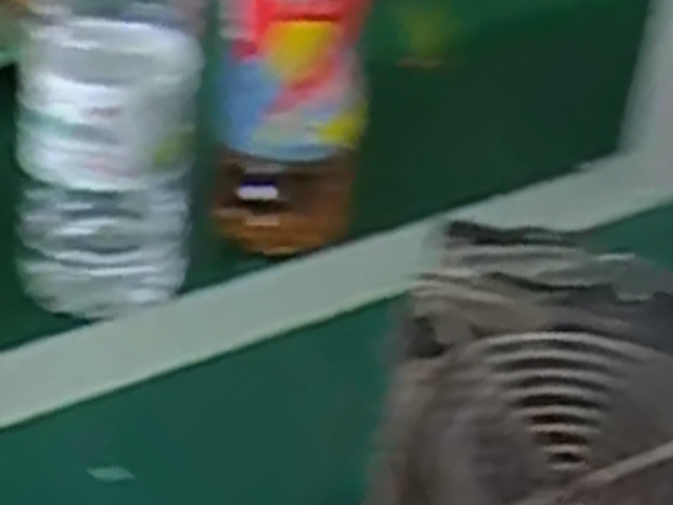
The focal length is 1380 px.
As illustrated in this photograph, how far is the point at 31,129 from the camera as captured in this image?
0.552m

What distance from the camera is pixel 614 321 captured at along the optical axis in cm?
40.1

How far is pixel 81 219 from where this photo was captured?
1.906ft

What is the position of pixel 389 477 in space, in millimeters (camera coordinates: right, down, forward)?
(17, 73, 450)

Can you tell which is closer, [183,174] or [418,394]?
[418,394]

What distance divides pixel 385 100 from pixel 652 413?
1082 millimetres

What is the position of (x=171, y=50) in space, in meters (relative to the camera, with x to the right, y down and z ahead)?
(-0.067, -0.083, 0.559)

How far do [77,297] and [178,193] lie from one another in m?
0.063

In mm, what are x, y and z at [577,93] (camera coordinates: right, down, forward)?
(210, -139, 1218)

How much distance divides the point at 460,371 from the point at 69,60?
0.699 feet

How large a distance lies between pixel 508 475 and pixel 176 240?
0.747 feet

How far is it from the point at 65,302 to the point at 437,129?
0.899 m

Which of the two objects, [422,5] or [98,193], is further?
[422,5]

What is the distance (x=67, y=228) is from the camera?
58.1 centimetres

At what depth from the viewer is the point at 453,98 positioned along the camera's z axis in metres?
1.392

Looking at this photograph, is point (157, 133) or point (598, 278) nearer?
point (598, 278)

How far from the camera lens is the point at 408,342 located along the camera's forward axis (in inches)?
16.47

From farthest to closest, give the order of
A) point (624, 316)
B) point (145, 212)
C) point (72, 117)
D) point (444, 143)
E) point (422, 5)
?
point (444, 143) → point (422, 5) → point (145, 212) → point (72, 117) → point (624, 316)

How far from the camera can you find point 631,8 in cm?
104.5

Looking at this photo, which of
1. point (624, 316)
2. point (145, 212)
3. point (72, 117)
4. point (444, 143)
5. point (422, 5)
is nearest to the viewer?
point (624, 316)

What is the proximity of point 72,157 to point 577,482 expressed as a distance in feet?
0.793

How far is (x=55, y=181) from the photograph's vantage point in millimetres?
557

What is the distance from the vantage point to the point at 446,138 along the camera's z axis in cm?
145.8
